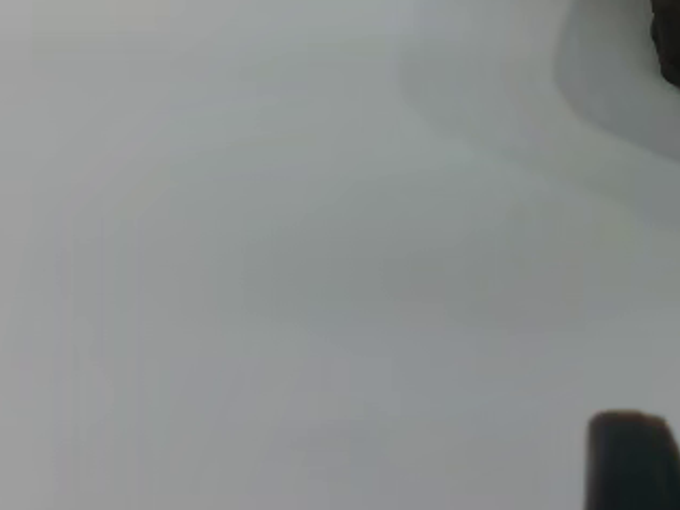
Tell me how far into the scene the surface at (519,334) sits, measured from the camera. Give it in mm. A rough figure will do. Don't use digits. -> four hundred ninety-three millimetres
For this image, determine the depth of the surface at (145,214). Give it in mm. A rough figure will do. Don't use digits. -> five hundred twenty-five millimetres
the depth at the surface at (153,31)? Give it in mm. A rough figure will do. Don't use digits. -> five hundred fifty-nine millimetres
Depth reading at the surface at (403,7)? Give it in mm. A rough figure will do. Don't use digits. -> five hundred fifty-five millimetres
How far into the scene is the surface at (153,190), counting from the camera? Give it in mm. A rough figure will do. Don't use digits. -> five hundred twenty-nine millimetres
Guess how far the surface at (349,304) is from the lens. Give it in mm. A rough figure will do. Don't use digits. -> five hundred three millimetres
